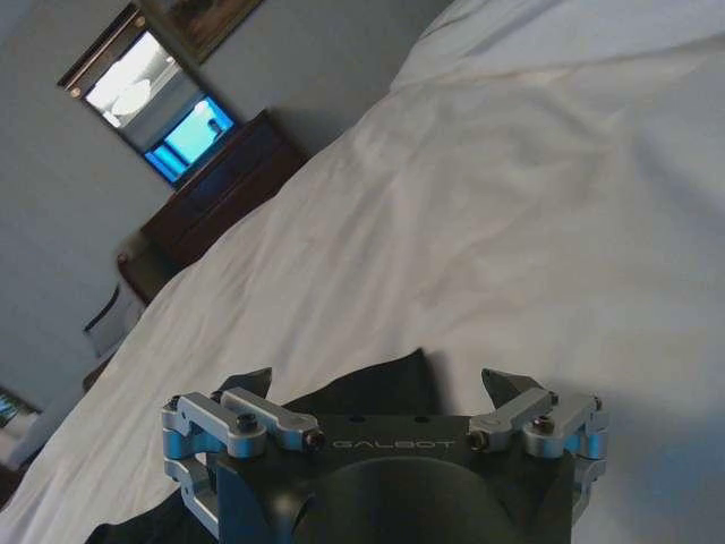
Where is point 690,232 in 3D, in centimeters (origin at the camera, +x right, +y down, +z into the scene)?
(15.7, -2.1, 20.6)

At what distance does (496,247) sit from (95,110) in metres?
3.394

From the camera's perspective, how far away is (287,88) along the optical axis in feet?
10.033

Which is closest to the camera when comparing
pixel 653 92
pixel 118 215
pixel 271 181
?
pixel 653 92

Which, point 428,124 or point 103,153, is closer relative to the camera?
point 428,124

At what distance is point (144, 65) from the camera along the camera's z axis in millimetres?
2876

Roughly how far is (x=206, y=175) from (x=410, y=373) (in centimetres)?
274.5

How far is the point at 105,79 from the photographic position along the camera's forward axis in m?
2.875

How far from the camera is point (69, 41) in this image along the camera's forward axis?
109.95 inches

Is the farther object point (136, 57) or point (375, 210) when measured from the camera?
point (136, 57)

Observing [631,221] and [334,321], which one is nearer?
[631,221]

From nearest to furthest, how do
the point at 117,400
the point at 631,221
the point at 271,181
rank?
the point at 631,221, the point at 117,400, the point at 271,181

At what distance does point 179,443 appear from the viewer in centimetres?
15.6

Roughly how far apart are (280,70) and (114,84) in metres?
1.088

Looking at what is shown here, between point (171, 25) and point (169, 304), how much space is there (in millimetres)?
2390

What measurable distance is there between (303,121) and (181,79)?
0.843m

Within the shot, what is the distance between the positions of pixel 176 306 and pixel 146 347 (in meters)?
0.125

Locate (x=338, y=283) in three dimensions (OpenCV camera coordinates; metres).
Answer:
(-0.019, 0.008, 0.469)

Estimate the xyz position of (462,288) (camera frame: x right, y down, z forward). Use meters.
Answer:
(0.075, 0.008, 0.311)

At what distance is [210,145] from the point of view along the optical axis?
10.188ft

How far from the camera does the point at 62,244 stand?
3248 millimetres

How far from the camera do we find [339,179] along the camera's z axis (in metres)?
0.835

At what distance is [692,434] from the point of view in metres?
0.155
